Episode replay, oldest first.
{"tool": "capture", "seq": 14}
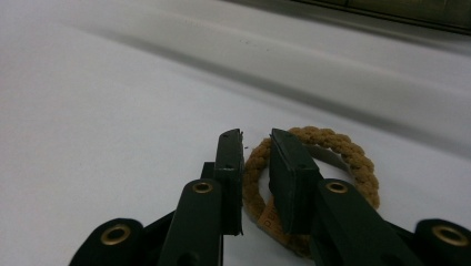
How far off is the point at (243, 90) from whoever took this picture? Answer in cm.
14.1 centimetres
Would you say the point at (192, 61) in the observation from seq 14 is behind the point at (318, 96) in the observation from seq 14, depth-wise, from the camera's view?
Yes
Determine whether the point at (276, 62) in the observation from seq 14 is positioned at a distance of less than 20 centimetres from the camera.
Yes
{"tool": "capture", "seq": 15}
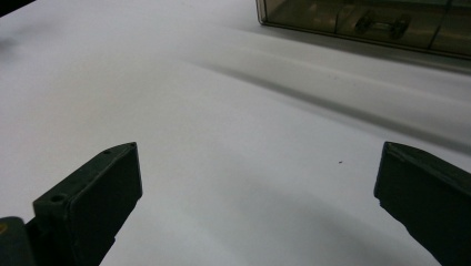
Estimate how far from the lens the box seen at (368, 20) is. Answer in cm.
19.2 centimetres
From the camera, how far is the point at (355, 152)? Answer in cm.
14.6 centimetres
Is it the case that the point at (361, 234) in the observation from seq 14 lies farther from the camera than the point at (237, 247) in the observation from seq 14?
No
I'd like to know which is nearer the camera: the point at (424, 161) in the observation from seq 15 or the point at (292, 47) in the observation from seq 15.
The point at (424, 161) in the observation from seq 15
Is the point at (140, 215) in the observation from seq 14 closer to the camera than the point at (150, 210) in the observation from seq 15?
Yes
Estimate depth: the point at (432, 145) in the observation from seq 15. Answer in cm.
13.9 centimetres
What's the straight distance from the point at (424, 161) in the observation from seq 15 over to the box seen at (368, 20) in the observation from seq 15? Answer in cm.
16.3 centimetres
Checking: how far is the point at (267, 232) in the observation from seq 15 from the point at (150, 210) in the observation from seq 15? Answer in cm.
7.3 centimetres
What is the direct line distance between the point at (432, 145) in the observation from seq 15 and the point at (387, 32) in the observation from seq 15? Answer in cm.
10.1 centimetres
